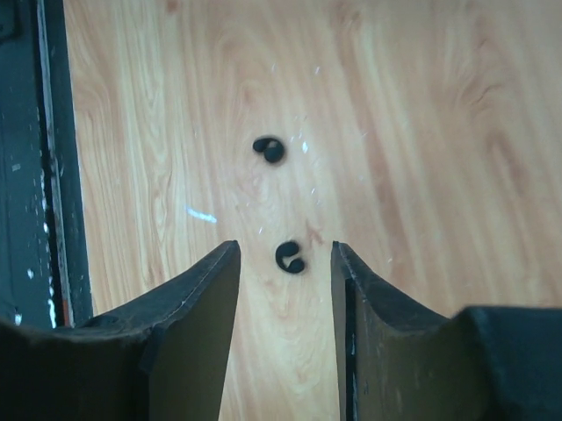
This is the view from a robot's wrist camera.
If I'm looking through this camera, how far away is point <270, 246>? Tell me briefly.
12.3 inches or so.
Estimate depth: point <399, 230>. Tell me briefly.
Around 11.5 inches.
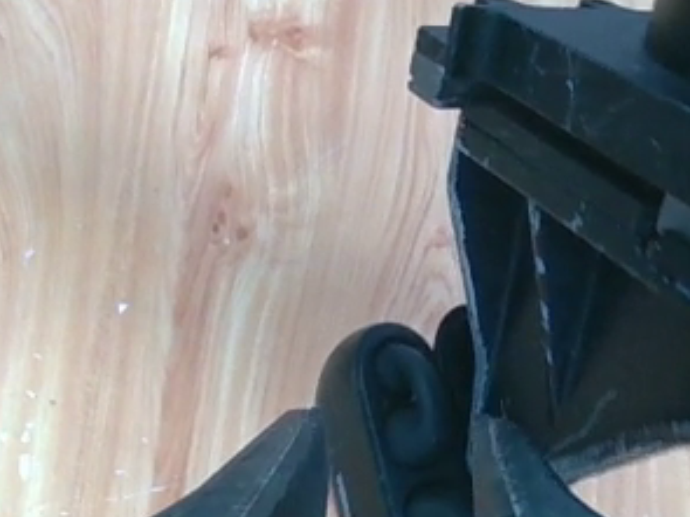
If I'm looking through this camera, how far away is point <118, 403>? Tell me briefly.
15.8 inches or so.
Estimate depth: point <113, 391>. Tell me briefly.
Around 15.8 inches.
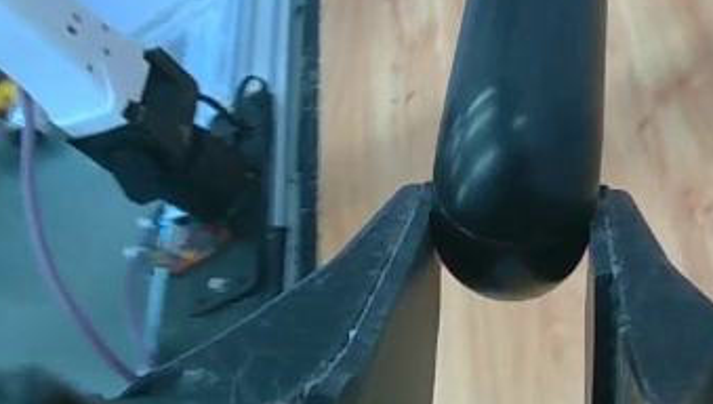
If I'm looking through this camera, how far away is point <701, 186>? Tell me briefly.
19.5 inches or so.
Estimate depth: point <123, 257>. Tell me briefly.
Around 32.8 inches.
